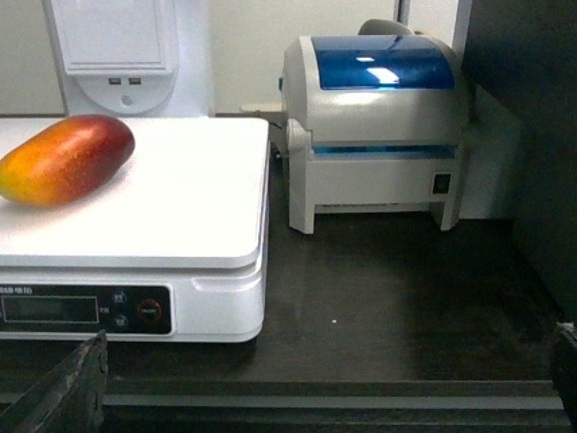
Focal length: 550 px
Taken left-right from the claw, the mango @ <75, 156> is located 16.1 cm left.
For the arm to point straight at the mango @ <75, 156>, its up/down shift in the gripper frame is 8.7 cm down.
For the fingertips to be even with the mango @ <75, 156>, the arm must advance 30.2 cm.
